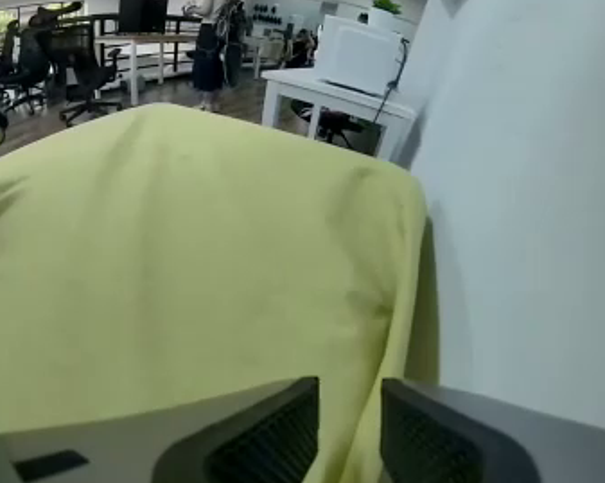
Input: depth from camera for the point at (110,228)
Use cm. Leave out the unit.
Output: 23.4
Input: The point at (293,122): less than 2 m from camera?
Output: No.
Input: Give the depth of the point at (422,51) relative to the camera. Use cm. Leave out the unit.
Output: 152.0
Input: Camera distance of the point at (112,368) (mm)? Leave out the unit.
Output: 140
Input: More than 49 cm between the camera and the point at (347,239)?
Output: No.
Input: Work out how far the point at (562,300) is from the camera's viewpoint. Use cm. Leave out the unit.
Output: 10.4
